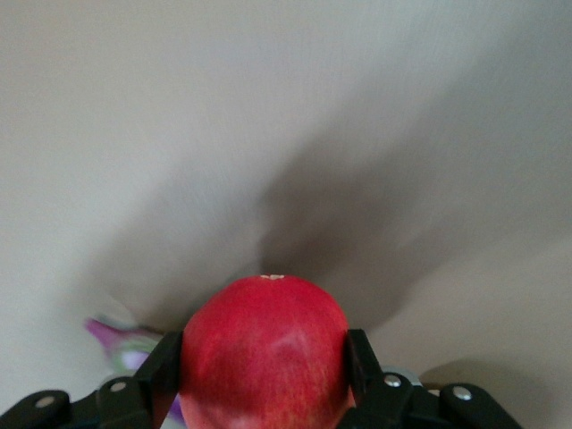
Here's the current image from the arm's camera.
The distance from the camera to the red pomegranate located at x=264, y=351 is 12 cm.
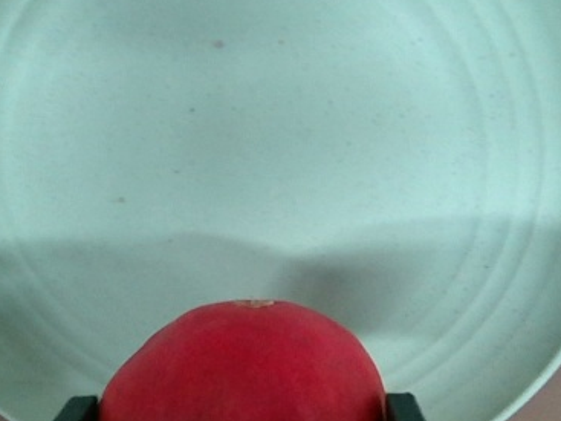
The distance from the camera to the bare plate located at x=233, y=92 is 18 cm.
